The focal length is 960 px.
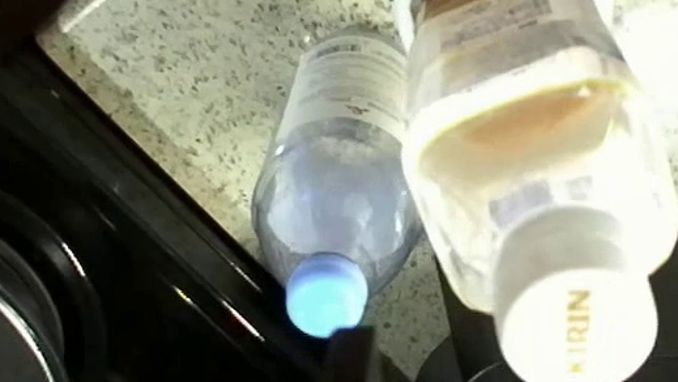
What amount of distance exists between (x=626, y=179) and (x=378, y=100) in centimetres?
23.5

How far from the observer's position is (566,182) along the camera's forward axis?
262 mm

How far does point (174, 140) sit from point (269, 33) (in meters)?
0.10

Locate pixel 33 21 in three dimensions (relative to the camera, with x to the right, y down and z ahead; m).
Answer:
(-0.184, -0.102, 0.629)

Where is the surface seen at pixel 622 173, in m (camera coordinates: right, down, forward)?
(0.079, -0.005, 0.262)

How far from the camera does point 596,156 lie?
263 millimetres

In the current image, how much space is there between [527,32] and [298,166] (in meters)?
0.15

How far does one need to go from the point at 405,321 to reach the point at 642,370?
21.8 cm

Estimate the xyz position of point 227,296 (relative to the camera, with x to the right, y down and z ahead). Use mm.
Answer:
(-70, 68, 628)

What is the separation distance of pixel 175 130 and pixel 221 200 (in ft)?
0.18

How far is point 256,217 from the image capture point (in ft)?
1.46

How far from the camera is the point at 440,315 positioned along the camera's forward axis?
2.238 ft

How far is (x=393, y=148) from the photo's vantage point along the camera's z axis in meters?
0.45

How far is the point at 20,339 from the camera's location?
1.853 ft

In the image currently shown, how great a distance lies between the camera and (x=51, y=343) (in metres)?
0.58

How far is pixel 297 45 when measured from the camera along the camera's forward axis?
0.60 m

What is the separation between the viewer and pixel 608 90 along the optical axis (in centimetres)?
27.9
